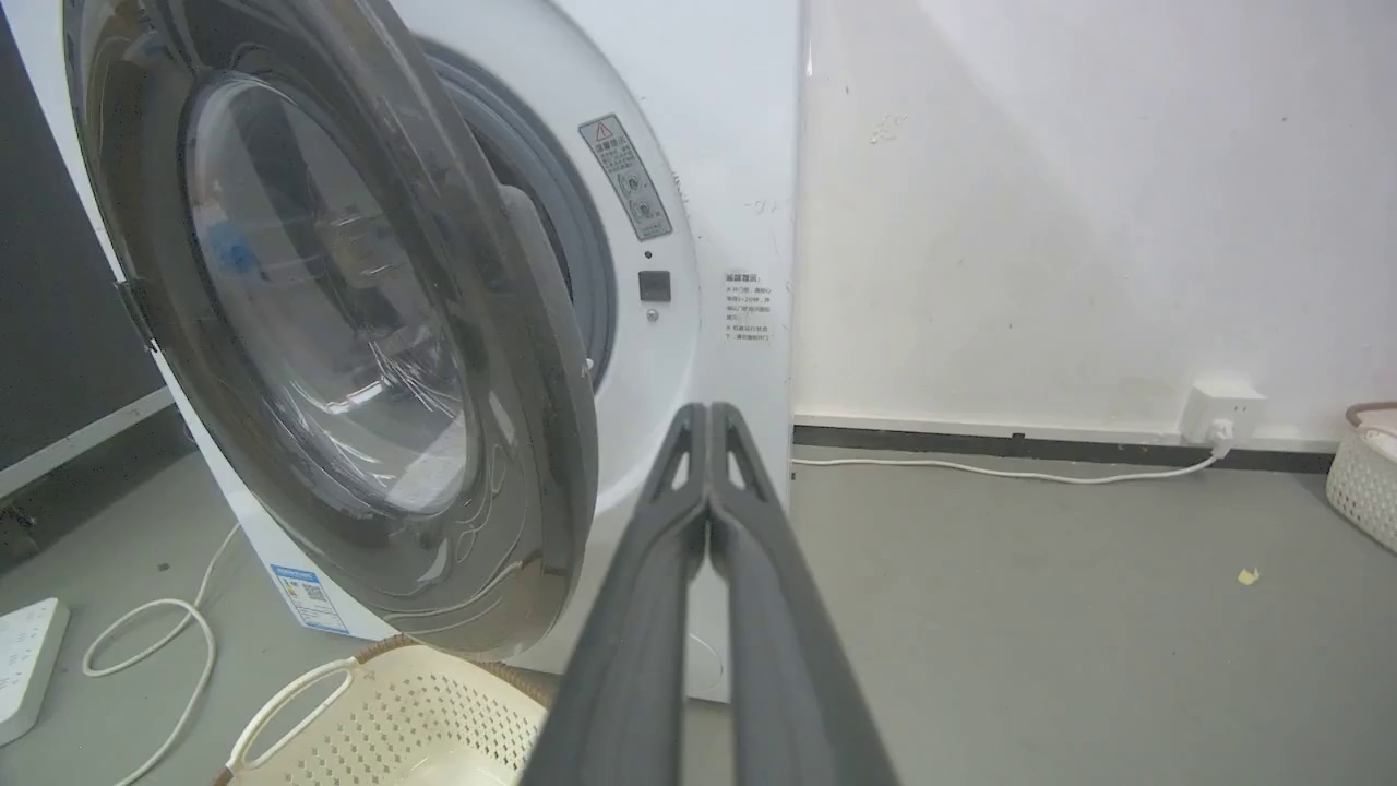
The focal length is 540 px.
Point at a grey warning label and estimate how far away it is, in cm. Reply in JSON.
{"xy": [604, 132], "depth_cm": 33.9}
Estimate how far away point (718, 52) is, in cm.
29.3
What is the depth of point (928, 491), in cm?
89.1
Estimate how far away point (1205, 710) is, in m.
0.545
